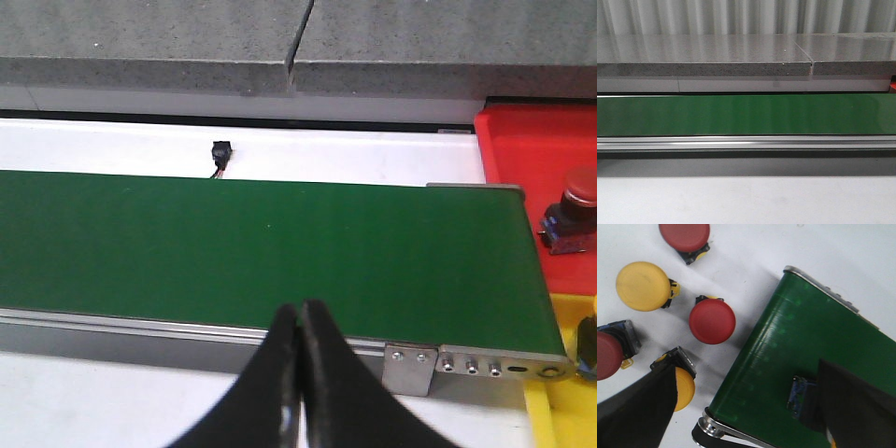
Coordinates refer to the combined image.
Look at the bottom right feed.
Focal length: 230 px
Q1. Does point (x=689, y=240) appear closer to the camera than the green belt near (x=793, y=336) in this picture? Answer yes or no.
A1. yes

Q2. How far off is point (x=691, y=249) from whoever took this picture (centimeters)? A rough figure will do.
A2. 18

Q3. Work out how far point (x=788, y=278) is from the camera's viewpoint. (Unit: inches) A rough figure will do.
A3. 8

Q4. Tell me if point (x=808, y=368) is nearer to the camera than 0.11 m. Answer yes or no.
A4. no

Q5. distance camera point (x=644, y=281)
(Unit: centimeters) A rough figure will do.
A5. 17

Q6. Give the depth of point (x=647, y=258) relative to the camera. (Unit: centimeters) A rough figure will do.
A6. 24

